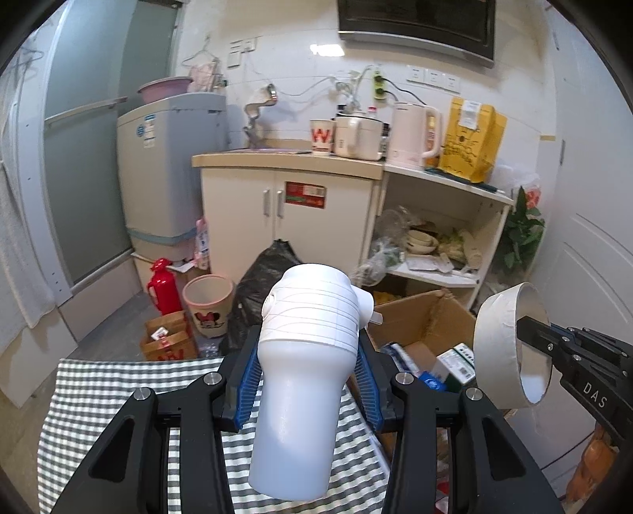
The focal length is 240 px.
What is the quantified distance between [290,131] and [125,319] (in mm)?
1368

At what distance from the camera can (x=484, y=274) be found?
0.77 metres

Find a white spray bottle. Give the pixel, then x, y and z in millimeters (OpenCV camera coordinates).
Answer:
[302,379], at (-2, 40, 83)

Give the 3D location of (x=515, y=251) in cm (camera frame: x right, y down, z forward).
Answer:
(80.1, -7.6, 68.4)

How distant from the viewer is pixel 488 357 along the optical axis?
3.83 inches

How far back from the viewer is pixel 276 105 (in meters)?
1.03

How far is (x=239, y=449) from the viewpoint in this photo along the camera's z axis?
0.851ft

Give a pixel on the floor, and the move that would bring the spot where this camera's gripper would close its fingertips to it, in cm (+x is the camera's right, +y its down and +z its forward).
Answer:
(115,324), offset (-108.5, 26.3, 91.4)

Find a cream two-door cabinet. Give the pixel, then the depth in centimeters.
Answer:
(288,209), 85.0 centimeters

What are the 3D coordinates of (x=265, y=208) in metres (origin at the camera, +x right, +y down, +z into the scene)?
(-0.152, -0.232, 0.869)

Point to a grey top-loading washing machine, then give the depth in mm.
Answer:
[170,166], 832 mm

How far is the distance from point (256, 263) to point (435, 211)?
0.86 meters

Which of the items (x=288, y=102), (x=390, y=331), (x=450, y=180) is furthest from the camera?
(x=288, y=102)

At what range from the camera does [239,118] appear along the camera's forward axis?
1090mm

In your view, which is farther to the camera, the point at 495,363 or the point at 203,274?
the point at 203,274

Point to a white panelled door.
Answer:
(585, 245)

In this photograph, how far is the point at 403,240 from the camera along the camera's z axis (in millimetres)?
902

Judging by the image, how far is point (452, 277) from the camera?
82.1 cm

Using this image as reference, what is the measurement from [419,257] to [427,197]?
33.8cm

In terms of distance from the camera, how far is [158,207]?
92.0cm

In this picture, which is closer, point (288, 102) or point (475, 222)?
point (475, 222)

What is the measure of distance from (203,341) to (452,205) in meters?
1.34
